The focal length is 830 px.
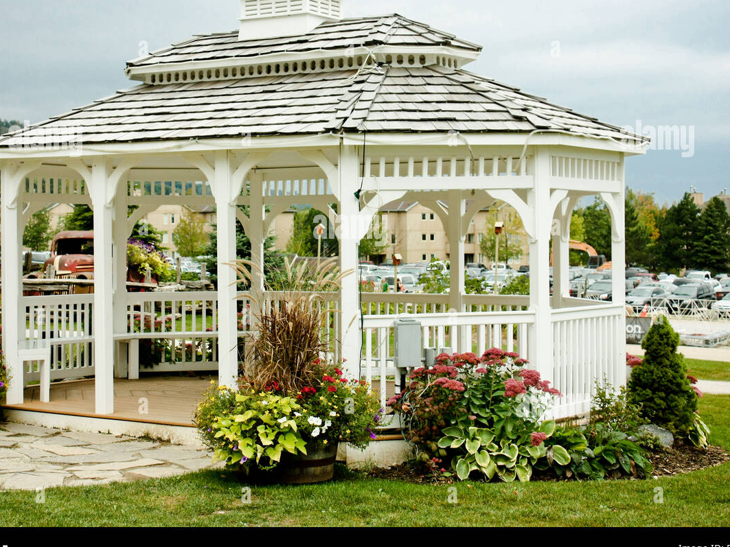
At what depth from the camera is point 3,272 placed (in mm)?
10181

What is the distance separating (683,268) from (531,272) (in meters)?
60.0

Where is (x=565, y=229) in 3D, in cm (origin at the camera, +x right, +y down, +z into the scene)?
(271, -59, 1128)

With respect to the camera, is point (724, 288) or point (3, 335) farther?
point (724, 288)

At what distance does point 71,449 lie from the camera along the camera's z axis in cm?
856

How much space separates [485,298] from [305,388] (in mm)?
5194

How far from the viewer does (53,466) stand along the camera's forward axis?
25.8ft

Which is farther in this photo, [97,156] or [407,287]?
[407,287]

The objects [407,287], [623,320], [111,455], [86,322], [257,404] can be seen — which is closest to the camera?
[257,404]

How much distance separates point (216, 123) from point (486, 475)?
4.59 metres

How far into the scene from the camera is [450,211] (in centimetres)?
1160

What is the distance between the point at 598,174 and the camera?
9532mm

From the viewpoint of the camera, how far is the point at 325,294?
25.0 feet

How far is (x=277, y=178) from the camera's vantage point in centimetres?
1260

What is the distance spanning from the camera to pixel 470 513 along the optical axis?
645 cm

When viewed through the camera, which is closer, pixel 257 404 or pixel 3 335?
pixel 257 404

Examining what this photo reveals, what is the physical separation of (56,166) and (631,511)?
27.8 ft

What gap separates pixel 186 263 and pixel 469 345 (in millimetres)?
47111

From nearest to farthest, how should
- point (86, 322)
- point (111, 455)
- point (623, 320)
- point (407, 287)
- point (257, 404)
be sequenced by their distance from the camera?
1. point (257, 404)
2. point (111, 455)
3. point (623, 320)
4. point (86, 322)
5. point (407, 287)

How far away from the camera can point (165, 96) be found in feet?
34.2

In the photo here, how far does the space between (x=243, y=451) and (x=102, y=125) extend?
4.66 m

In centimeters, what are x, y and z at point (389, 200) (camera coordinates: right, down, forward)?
(24, -72, 820)

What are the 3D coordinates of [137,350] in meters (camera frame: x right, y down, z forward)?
(-3.38, 1.14, 12.31)
